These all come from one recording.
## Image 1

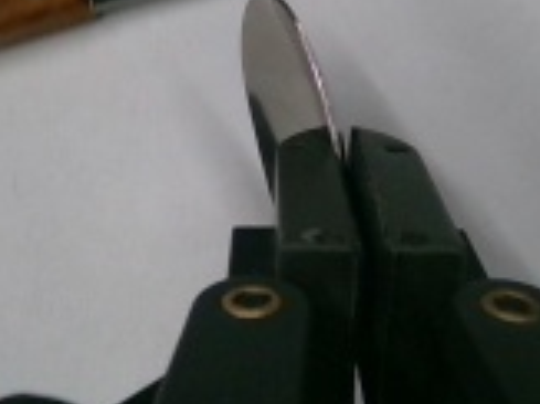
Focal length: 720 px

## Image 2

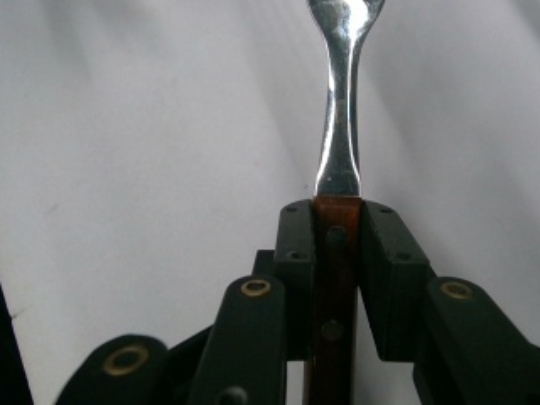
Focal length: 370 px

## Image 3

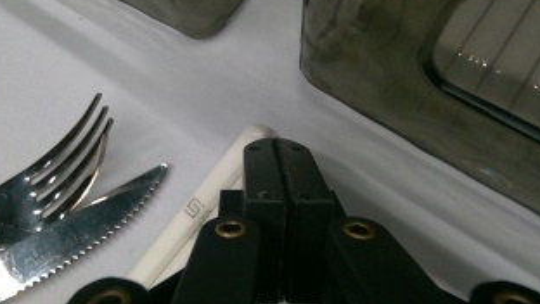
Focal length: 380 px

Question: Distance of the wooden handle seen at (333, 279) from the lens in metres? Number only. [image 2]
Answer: 0.084

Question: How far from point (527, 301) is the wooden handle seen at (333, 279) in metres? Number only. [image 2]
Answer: 0.083

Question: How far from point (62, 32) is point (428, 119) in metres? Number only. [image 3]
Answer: 0.135

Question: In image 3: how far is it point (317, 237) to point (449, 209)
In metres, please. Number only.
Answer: 0.054

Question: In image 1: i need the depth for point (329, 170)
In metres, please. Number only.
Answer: 0.092

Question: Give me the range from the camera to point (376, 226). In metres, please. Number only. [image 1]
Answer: 0.081

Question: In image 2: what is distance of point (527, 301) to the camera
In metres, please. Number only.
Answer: 0.119

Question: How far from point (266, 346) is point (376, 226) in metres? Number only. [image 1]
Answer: 0.023

